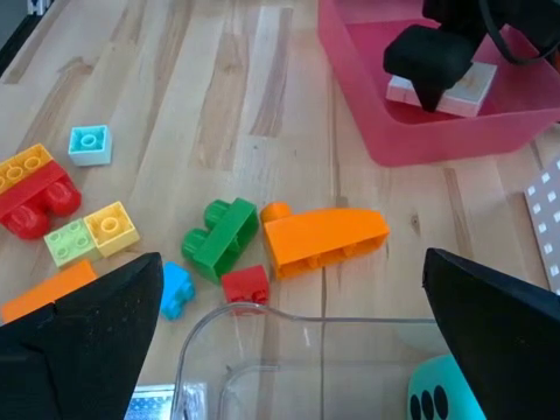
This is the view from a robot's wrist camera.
**Question:** In the frame, is the pink flat plastic tray near (x=455, y=134) to the right or to the left of the orange wedge-shaped plastic block near (x=326, y=238)?
**Answer:** Right.

**Question:** The green plastic block near (x=219, y=231): move left or right to align with the gripper?
**Answer:** Right.

**Question:** Getting the pink flat plastic tray near (x=455, y=134) to the small red plastic block near (x=246, y=286) means moving it which way on screen, right or left?
**Answer:** Left.

**Question:** In which vertical direction, as seen in the image, should the gripper move to get closer to the small red plastic block near (x=246, y=286)?
**Answer:** Down.

**Question:** In the image, should the pink flat plastic tray near (x=455, y=134) move up or down to reach the green plastic block near (x=219, y=231)?
**Answer:** Down.

